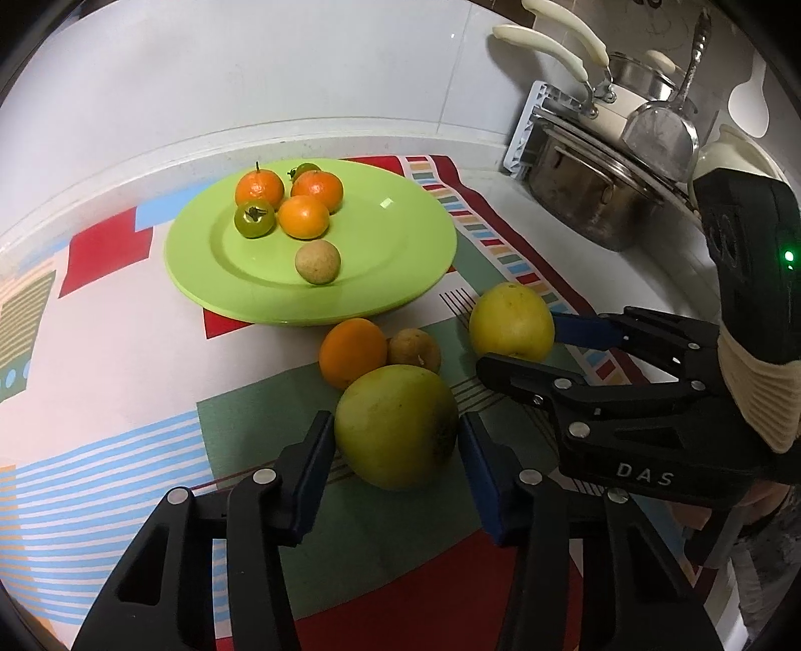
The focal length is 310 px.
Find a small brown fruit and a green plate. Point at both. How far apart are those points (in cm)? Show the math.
Small brown fruit: at (413, 346), depth: about 14.6 cm
Green plate: at (393, 236), depth: about 22.6 cm
Gap across the image: about 8.3 cm
Depth gap = 22.6 - 14.6 = 8.0 cm
Distance = sqrt(gap across the image^2 + depth gap^2) = sqrt(8.3^2 + 8.0^2) = 11.5 cm
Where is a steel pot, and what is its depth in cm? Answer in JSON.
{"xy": [579, 184], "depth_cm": 29.5}
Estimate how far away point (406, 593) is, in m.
0.10
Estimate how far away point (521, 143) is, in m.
0.35
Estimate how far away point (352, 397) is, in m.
0.11
